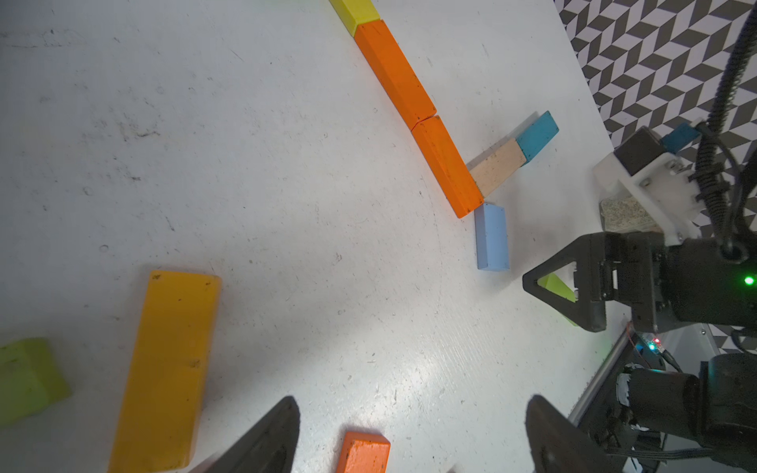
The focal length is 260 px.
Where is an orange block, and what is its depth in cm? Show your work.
Position in the image: (374, 38)
Edges: (379, 81), (408, 63)
Apparent size = sqrt((408 - 379)**2 + (81 - 63)**2) = 34 px
Actual size ~ 3.1 cm
Distance from the camera = focal length * actual size / apparent size = 260 * 3.1 / 34 = 23.7 cm
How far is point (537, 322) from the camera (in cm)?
28.3
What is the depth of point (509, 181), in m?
0.304
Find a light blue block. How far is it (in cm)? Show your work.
Position in the image: (493, 253)
Edges: (489, 204), (493, 270)
Apparent size = sqrt((493 - 489)**2 + (270 - 204)**2) = 66 px
Actual size ~ 6.3 cm
Distance from the camera = focal length * actual size / apparent size = 260 * 6.3 / 66 = 24.8 cm
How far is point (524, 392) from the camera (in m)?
0.257
